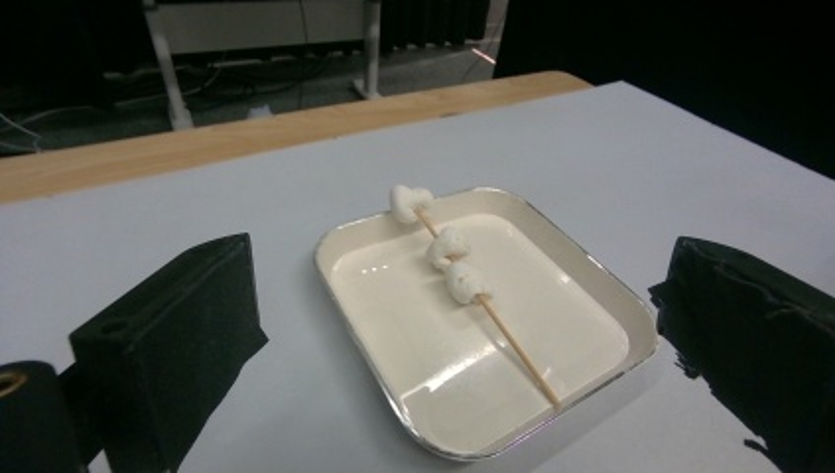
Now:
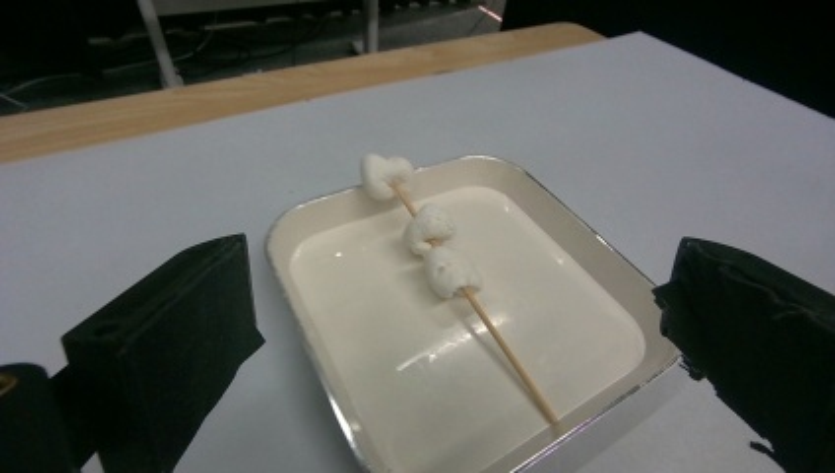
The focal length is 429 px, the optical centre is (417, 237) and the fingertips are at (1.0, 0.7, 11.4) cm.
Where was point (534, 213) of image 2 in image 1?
[535, 237]
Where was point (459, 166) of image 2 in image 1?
[470, 196]
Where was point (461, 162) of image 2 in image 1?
[472, 193]
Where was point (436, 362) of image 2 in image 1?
[457, 355]
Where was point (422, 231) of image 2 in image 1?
[443, 249]
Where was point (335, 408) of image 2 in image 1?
[384, 389]
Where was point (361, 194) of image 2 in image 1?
[389, 218]
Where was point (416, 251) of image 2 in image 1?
[438, 265]
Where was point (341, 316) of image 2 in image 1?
[377, 318]
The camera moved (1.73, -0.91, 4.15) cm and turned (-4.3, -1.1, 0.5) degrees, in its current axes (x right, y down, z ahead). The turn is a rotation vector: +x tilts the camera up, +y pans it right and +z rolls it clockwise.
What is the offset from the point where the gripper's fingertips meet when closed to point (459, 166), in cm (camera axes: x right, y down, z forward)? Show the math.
Same point in image 1: (470, 196)
Lens distortion: small
With the camera's turn undone = (470, 196) rotated by (4.3, 1.1, -0.5) degrees = (478, 163)
Shift in x = 478 - 459 = 19 px
Pixels from centre = 478 - 417 = 61 px
Depth = (focal length * move right - pixels from centre * move ahead) / shift = (429 * 1.73 - 61 * 4.15) / 19 = (742.17 - 253.15) / 19 = 489.02 / 19 = 25.7 cm
Right of the camera = (x - centre x) * depth / focal length = (459 - 417) * 25.7 / 429 = 2.5 cm
Down from the camera = (y - centre y) * depth / focal length = (166 - 237) * 25.7 / 429 = -4.3 cm
From the fingertips = (right, down, depth) - fingertips = (2.5, -4.3, 25.7) - (1.0, 0.7, 11.4) = (1.5, -5.0, 14.3) cm
Would the fingertips close on that exact spot? no
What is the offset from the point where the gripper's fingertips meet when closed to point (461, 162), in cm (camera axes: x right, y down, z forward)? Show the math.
Same point in image 1: (472, 193)
Lens distortion: small
With the camera's turn undone = (472, 193) rotated by (4.3, 1.1, -0.5) degrees = (480, 159)
Shift in x = 480 - 461 = 19 px
Pixels from centre = 480 - 417 = 63 px
Depth = (focal length * move right - pixels from centre * move ahead) / shift = (429 * 1.73 - 63 * 4.15) / 19 = (742.17 - 261.45) / 19 = 480.72 / 19 = 25.3 cm
Right of the camera = (x - centre x) * depth / focal length = (461 - 417) * 25.3 / 429 = 2.6 cm
Down from the camera = (y - centre y) * depth / focal length = (162 - 237) * 25.3 / 429 = -4.4 cm
From the fingertips = (right, down, depth) - fingertips = (2.6, -4.4, 25.3) - (1.0, 0.7, 11.4) = (1.6, -5.1, 13.9) cm
Would the fingertips close on that exact spot? no
